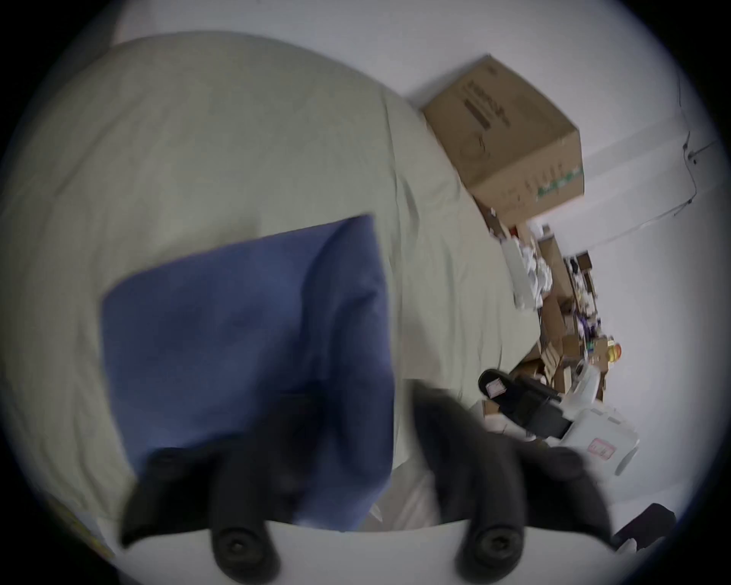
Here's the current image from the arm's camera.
how much further back is pixel 509,222 compared to pixel 405,128
Reply in plain English.
Answer: Pixel 509,222 is 14.8 inches farther back.
how much further back is pixel 548,285 compared to pixel 443,282
Reply in plain English.
Answer: Pixel 548,285 is 25.1 inches farther back.
how much further back is pixel 380,105 compared to pixel 452,339
Reply in plain English.
Answer: Pixel 380,105 is 6.8 inches farther back.
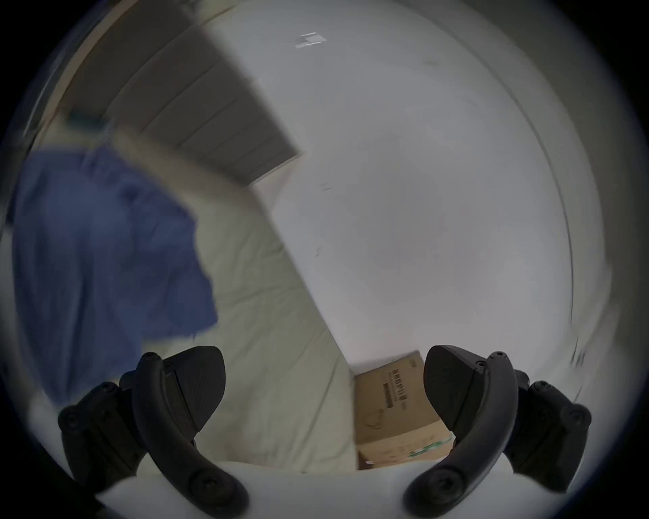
how much further back is pixel 363,328 compared to pixel 233,303
Reply in plain English.
Answer: Pixel 363,328 is 28.8 inches farther back.
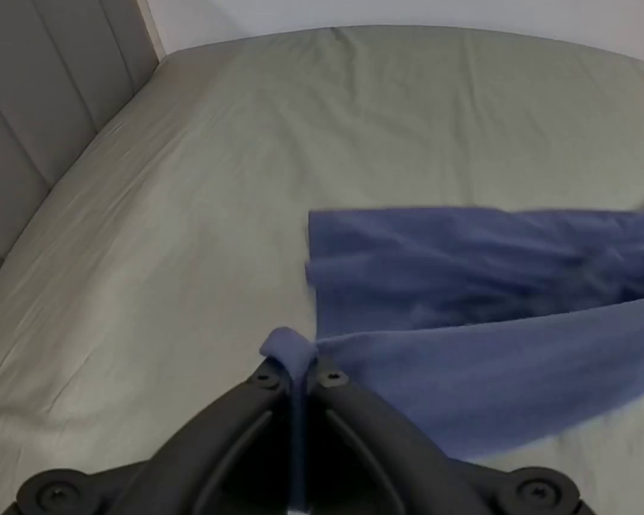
how much further back is pixel 84,120 compared to pixel 553,285
Reply in plain English.
Answer: Pixel 84,120 is 8.7 inches farther back.
